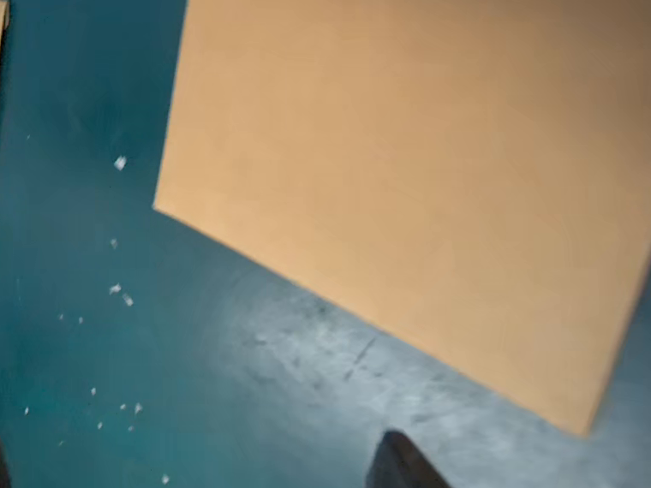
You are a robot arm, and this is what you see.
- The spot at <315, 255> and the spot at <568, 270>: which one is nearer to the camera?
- The spot at <568, 270> sits closer.
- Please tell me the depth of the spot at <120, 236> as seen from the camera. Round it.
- I'd estimate 27 centimeters.
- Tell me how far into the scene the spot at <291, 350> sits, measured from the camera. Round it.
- 23 centimeters.
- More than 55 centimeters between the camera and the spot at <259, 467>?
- no
